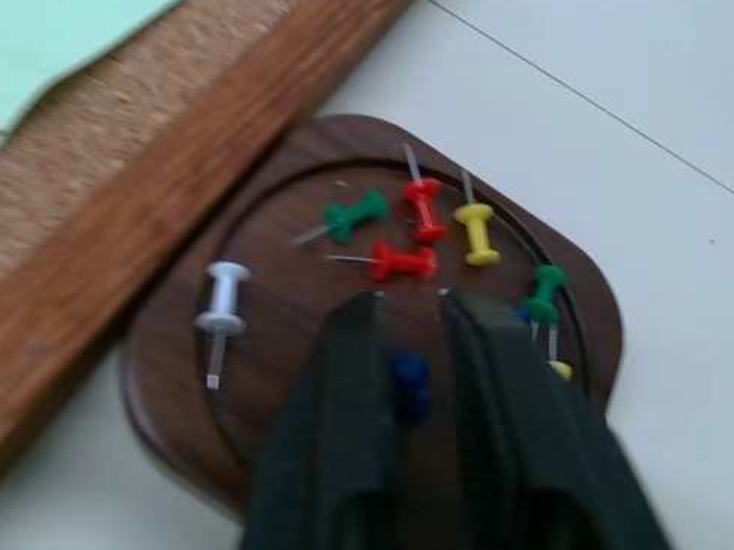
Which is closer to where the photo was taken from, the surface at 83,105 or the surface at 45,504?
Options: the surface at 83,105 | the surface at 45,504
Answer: the surface at 45,504
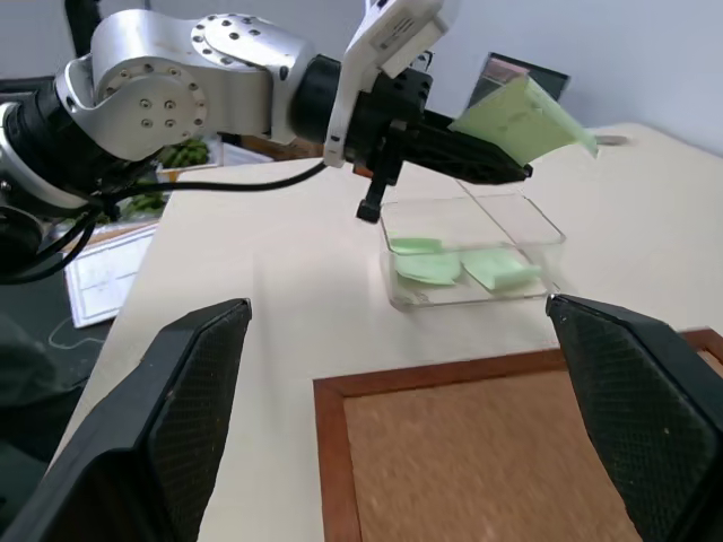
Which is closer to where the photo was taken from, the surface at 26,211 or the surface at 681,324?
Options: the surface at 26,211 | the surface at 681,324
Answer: the surface at 26,211
